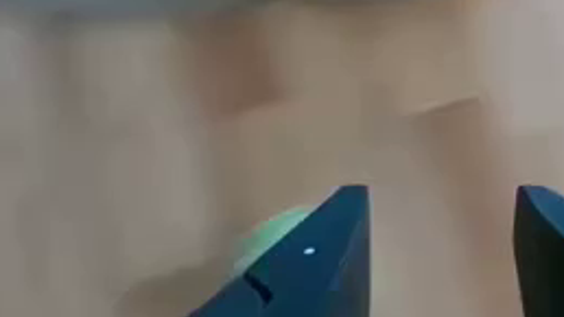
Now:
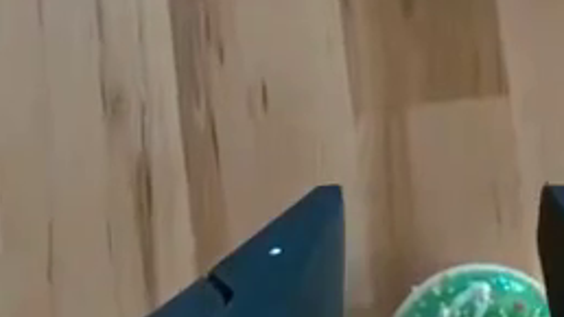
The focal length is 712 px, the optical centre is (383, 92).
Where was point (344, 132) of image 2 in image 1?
[176, 145]
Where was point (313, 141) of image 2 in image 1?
[154, 154]
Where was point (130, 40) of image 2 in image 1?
[7, 106]
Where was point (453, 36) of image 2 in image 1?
[243, 68]
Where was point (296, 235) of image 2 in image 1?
on the gripper
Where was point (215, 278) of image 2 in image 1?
on the gripper
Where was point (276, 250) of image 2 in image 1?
on the gripper
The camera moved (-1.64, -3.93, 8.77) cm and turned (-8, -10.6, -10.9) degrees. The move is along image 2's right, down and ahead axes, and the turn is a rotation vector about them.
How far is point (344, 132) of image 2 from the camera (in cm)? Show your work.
Match in image 1: (176, 145)
Lens distortion: small
Corrected for the turn = (176, 145) rotated by (8, 10.6, 10.9) degrees = (315, 19)
Disparity in y = 19 - 132 = -113 px
Pixels from centre = 19 - 92 = -73 px
Depth = (focal length * move down - pixels from centre * move ahead) / disparity = (712 * (-3.93) - (-73) * 8.77) / (-113) = (-2798.16 - (-640.21)) / (-113) = -2157.95 / (-113) = 19.1 cm
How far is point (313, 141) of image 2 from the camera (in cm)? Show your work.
Match in image 1: (154, 154)
Lens distortion: small
Corrected for the turn = (154, 154) rotated by (8, 10.6, 10.9) degrees = (294, 24)
Disparity in y = 24 - 141 = -117 px
Pixels from centre = 24 - 92 = -68 px
Depth = (focal length * move down - pixels from centre * move ahead) / disparity = (712 * (-3.93) - (-68) * 8.77) / (-117) = (-2798.16 - (-596.36)) / (-117) = -2201.8 / (-117) = 18.8 cm
